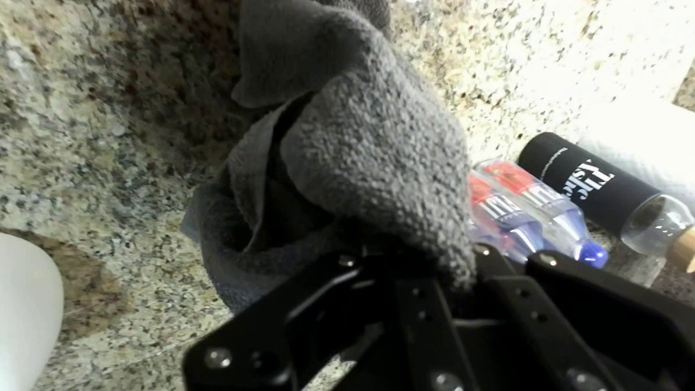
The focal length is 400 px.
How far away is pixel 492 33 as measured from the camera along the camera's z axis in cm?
42.8

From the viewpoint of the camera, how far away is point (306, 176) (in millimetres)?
121

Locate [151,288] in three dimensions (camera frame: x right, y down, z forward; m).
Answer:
(-0.205, 0.095, 0.411)

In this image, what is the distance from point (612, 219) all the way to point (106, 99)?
521 millimetres

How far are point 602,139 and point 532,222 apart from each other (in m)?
0.202

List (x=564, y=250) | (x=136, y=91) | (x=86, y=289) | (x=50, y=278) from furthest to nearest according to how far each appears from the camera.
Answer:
(x=564, y=250), (x=86, y=289), (x=50, y=278), (x=136, y=91)

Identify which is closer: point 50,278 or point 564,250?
point 50,278

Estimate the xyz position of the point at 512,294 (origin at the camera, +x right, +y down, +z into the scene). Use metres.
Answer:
(0.040, 0.024, 0.097)

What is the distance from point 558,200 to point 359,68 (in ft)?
1.345

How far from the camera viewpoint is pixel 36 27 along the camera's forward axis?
257 mm

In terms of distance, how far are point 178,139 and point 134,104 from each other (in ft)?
0.143

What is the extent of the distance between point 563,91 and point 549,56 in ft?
0.244

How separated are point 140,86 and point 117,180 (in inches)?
3.33

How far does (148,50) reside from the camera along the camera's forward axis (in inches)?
11.54

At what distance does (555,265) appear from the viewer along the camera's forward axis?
0.385 feet

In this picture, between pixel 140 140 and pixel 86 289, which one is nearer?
pixel 140 140

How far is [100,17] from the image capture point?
26.9 cm

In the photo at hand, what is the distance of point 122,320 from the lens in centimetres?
41.8

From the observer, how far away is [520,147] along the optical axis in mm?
564

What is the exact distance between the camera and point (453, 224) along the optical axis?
11.9cm

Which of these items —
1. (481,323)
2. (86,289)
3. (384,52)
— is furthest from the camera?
(86,289)

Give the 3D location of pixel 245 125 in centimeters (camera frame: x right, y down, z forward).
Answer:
(-9.4, -6.4, 35.9)

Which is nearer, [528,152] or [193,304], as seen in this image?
[193,304]
